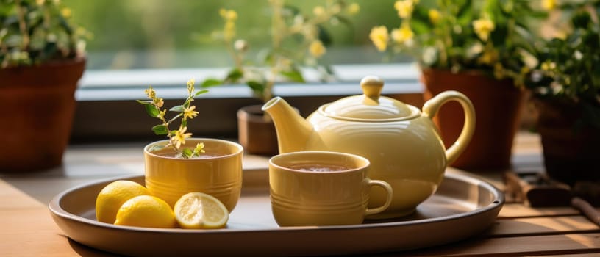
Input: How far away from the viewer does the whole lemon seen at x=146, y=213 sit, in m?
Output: 1.140 m
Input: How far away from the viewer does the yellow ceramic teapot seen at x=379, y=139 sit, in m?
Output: 1.223 m
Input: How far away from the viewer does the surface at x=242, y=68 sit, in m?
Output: 1.667 m
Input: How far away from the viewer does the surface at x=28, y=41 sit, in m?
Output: 1.505 m
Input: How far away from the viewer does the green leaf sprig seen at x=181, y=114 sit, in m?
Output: 1.184 m
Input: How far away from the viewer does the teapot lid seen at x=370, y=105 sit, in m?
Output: 1.259 m
